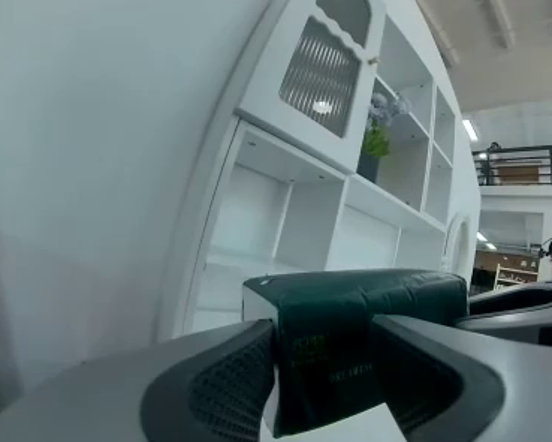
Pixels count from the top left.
Taking depth into account, what's the distance between the spot at 186,176 and the spot at 482,279, in millimeters? Number only.
Answer: 8666
Would you say the spot at 482,279 lies more than 4200 mm from where the camera is? True or false?
Answer: true
Which has the larger depth value, the spot at 228,101 or the spot at 404,152?
Answer: spot at 404,152
Estimate the camera's range to the spot at 476,328. Give it in millimeters. Number only.
Answer: 103
How distant is the spot at 228,101 from the spot at 427,168, in millimeters? Number only.
Answer: 726
